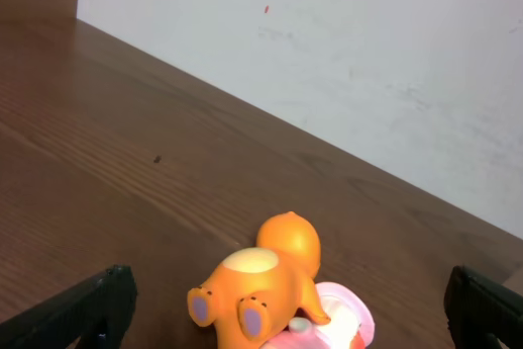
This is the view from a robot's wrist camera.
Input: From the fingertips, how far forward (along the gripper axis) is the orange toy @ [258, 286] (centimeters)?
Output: ~8.6 cm.
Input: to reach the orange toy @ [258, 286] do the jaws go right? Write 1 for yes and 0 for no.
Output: 0
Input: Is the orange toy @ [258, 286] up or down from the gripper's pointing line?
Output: Down.
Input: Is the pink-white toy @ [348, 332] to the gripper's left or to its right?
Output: Right.
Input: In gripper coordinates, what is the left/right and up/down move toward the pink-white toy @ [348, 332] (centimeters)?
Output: 4.6 cm to the right; 13.8 cm down.
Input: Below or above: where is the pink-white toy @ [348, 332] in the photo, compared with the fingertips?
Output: Below.
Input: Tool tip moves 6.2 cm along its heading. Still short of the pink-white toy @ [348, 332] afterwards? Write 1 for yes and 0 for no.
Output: 1
